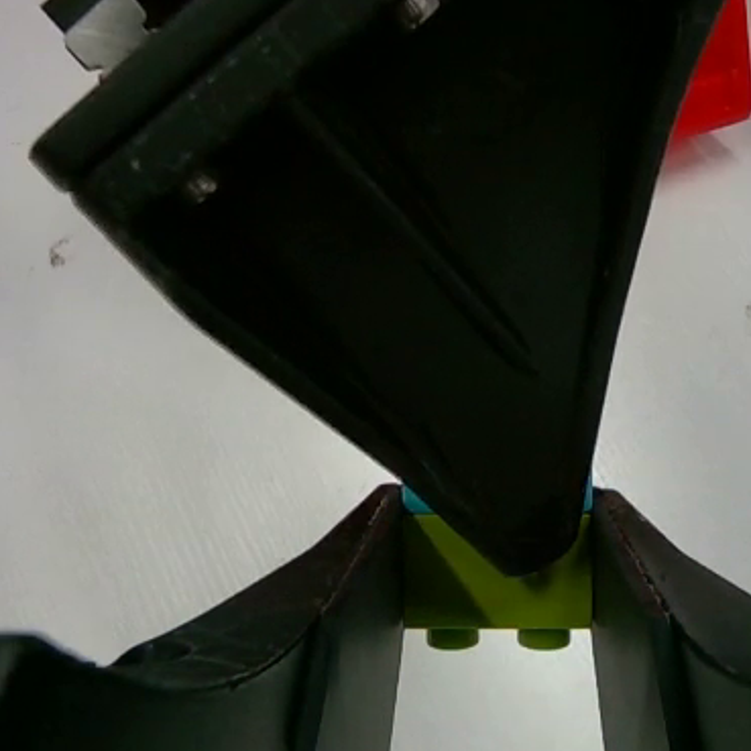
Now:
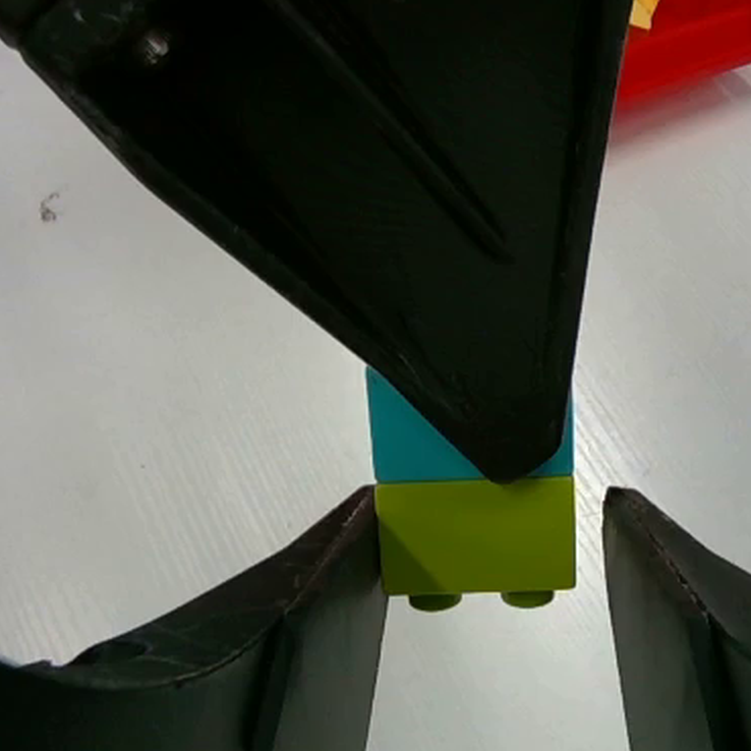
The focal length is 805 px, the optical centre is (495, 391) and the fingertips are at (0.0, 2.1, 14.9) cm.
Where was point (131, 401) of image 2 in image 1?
[132, 440]
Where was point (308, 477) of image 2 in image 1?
[301, 512]
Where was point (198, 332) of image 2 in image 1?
[198, 375]
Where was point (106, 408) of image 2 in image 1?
[108, 445]
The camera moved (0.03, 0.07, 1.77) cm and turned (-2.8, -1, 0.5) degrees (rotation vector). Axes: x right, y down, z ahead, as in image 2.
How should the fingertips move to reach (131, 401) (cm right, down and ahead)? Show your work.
Match in image 1: (132, 440)
Lens distortion: small
Without the rotation = (132, 440) rotated by (2.8, 1, -0.5) degrees = (150, 403)
Shift in x = 150 − 131 = 19 px
Pixels from centre = 150 − 495 = -345 px
Depth = (focal length × move right − pixels from centre × move ahead) ÷ shift = (805 × 0.03 − (-345) × 1.77) ÷ 19 = (24.15 − (-610.65)) ÷ 19 = 634.8 ÷ 19 = 33.4 cm
Right of the camera = (x − centre x) × depth ÷ focal length = (131 − 495) × 33.4 ÷ 805 = -15.1 cm
Down from the camera = (y − centre y) × depth ÷ focal length = (401 − 391) × 33.4 ÷ 805 = 0.4 cm
Offset = (right, down, depth) − fingertips = (-15.1, 0.4, 33.4) − (0.0, 2.1, 14.9) = (-15.1, -1.7, 18.5) cm
Between the fingers? no
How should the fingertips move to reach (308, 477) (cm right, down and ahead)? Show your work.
Match in image 1: (301, 512)
Lens distortion: small
Without the rotation = (301, 512) rotated by (2.8, 1, -0.5) degrees = (318, 473)
Shift in x = 318 − 308 = 10 px
Pixels from centre = 318 − 495 = -177 px
Depth = (focal length × move right − pixels from centre × move ahead) ÷ shift = (805 × 0.03 − (-177) × 1.77) ÷ 10 = (24.15 − (-313.29)) ÷ 10 = 337.44 ÷ 10 = 33.7 cm
Right of the camera = (x − centre x) × depth ÷ focal length = (308 − 495) × 33.7 ÷ 805 = -7.8 cm
Down from the camera = (y − centre y) × depth ÷ focal length = (477 − 391) × 33.7 ÷ 805 = 3.6 cm
Offset = (right, down, depth) − fingertips = (-7.8, 3.6, 33.7) − (0.0, 2.1, 14.9) = (-7.8, 1.5, 18.8) cm
Between the fingers? no
